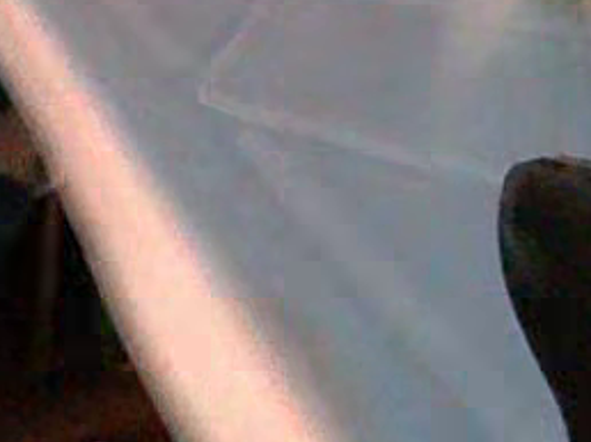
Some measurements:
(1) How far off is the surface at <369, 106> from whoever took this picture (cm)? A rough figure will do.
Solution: 24 cm
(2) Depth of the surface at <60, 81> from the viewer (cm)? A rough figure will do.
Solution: 24 cm
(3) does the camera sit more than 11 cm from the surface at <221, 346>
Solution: Yes
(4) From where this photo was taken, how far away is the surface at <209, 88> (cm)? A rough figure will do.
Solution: 24 cm
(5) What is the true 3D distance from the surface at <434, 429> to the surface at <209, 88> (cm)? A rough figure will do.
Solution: 12 cm
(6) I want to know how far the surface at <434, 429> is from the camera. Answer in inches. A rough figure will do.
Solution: 6 in
